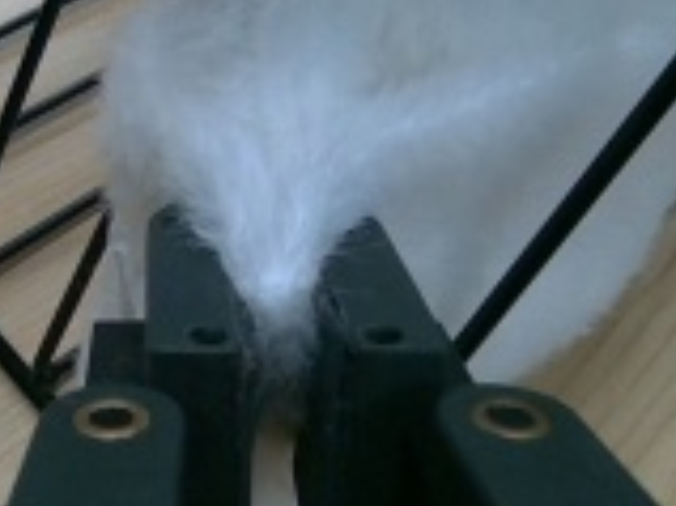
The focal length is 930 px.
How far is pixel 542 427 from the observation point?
0.069m

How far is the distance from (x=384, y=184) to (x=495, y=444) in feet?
0.125

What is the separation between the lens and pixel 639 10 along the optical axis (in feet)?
0.366

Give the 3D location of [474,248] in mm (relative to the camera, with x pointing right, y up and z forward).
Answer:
(16, 1, 117)

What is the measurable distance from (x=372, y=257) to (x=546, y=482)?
0.033 metres

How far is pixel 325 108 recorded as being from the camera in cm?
9.6

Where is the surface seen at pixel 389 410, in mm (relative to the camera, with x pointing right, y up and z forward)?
(4, -13, 77)

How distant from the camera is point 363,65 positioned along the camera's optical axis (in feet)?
0.317

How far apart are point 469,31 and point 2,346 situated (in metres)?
0.130

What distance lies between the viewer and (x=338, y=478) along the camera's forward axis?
0.079 meters

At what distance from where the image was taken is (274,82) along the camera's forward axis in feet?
0.306

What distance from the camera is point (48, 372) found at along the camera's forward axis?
189 mm

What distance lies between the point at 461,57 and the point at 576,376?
13.6 cm

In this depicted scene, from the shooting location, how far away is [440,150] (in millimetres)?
102

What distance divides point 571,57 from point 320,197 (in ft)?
0.115

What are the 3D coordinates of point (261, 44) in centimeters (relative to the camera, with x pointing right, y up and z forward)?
(-0.8, 2.1, 9.2)

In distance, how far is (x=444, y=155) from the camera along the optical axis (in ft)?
0.335
